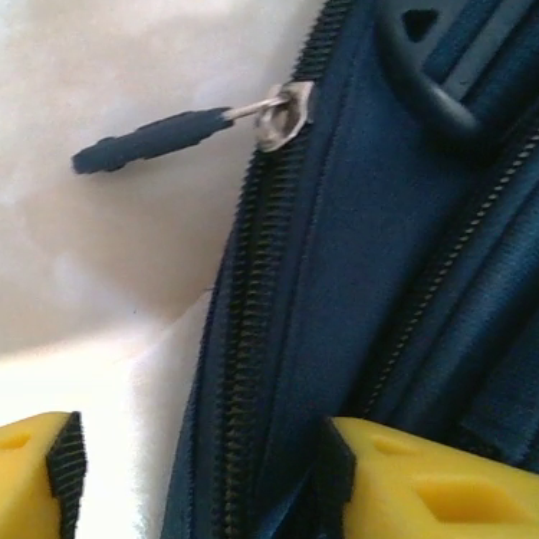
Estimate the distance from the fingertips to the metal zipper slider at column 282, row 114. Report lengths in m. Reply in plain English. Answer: Measured at the fingertips, my distance to the metal zipper slider at column 282, row 114 is 0.057 metres.
